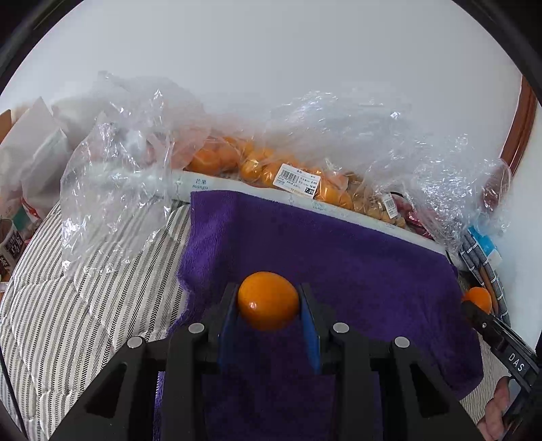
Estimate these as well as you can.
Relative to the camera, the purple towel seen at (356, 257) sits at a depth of 21.9 cm.
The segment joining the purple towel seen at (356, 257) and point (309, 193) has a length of 10.1 cm.
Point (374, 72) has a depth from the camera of 21.9 cm.
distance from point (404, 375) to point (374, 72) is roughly 36.8 cm
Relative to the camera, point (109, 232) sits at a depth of 16.6 cm.
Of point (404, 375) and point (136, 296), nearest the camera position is point (404, 375).
